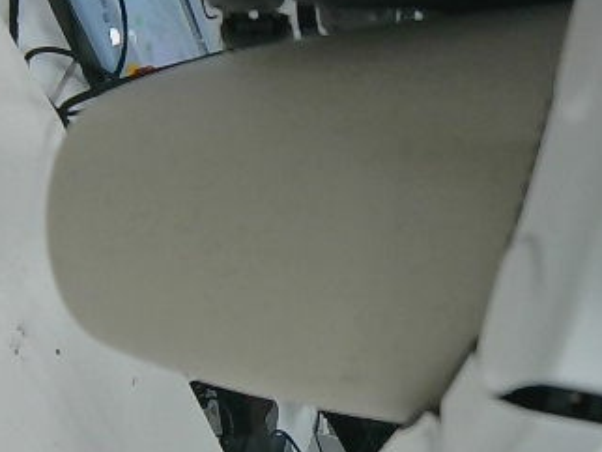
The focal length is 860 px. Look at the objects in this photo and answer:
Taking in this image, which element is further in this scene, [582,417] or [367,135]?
[367,135]

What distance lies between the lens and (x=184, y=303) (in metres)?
0.129

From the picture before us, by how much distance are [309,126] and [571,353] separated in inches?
1.94

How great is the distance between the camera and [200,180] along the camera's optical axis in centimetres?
12.6

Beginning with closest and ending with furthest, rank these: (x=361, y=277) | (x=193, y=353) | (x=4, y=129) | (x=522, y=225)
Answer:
(x=522, y=225) < (x=361, y=277) < (x=193, y=353) < (x=4, y=129)

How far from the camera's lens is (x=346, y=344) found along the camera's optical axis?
11.4 cm

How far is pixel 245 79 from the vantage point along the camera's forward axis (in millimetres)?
128

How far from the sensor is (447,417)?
0.337 ft

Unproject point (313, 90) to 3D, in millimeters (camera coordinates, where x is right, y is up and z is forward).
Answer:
(2, 19, 119)

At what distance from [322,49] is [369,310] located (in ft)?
0.126

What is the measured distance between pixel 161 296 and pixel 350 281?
1.33 inches

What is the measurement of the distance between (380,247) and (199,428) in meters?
0.676

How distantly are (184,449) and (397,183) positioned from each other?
651mm

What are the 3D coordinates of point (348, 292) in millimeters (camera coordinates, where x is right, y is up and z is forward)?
(6, -9, 112)

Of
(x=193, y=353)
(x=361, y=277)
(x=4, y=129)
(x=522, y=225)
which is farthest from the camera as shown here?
(x=4, y=129)

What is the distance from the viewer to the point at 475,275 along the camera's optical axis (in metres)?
0.104

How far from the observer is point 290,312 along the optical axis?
11.8 centimetres

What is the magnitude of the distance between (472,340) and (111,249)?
60 mm

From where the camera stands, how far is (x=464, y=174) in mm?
104

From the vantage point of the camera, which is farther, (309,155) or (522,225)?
(309,155)

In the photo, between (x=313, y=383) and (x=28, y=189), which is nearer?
(x=313, y=383)

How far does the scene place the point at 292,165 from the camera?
11.7 centimetres

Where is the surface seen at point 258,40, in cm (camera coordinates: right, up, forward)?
(-0.7, 3.3, 15.6)
